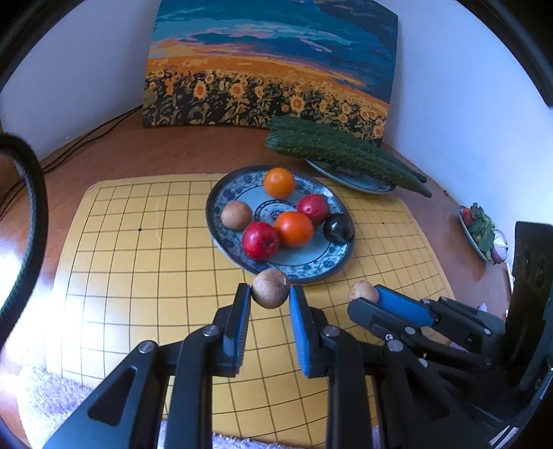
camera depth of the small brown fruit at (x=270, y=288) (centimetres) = 11.4
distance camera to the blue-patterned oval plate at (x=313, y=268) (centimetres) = 18.1
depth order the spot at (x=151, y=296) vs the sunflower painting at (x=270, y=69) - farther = sunflower painting at (x=270, y=69)
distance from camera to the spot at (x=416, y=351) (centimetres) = 7.8
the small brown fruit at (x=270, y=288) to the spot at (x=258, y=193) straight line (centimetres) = 13.5
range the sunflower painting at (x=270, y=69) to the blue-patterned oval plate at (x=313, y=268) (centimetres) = 33.3
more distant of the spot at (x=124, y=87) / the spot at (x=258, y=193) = spot at (x=124, y=87)
